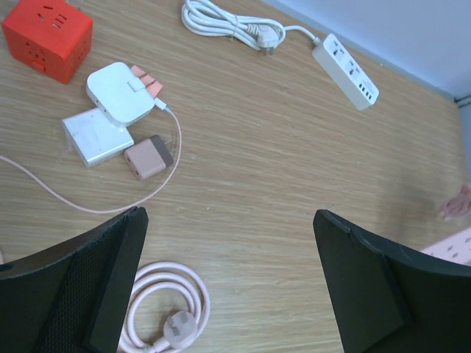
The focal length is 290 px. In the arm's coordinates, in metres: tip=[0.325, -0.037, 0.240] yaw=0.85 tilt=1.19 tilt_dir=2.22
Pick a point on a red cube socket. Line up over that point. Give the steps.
Red cube socket: pixel (48, 32)
Going straight down, the gripper lands at: (143, 237)
Error right in the image: about -0.121 m
Error up in the image: about 0.191 m
Image right, in the arm's axes = (cos(yaw), sin(yaw)) = (cos(0.85), sin(0.85)) = (0.660, 0.751)
Image up, in the arm's axes = (-sin(yaw), cos(yaw)) = (-0.751, 0.660)
Move = error right * image right + error up * image up = -0.121 * (0.660, 0.751) + 0.191 * (-0.751, 0.660) = (-0.223, 0.035) m
New position = tip + move = (0.325, -0.037) + (-0.223, 0.035) = (0.102, -0.002) m
Length of the move = sqrt((-0.223)^2 + 0.035^2) = 0.226 m
Lined up before the move (within 0.02 m)? 0.226 >= 0.02, so no
